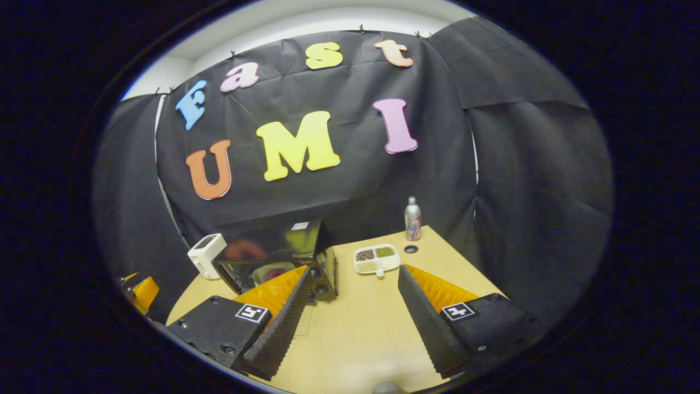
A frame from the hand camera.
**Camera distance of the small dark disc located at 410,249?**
Its depth is about 60.2 centimetres.

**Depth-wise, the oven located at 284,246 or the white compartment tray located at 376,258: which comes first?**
It looks like the oven is nearer.

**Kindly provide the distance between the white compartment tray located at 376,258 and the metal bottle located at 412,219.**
About 21.3 centimetres apart.

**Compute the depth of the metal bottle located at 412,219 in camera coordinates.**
It's about 62.4 centimetres away.

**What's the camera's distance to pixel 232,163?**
I'd say 65.9 centimetres.

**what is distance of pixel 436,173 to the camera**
That's 76.7 centimetres.

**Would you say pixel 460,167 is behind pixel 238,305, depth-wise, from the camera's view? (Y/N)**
Y

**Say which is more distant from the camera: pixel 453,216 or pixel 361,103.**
Pixel 453,216 lies farther out.

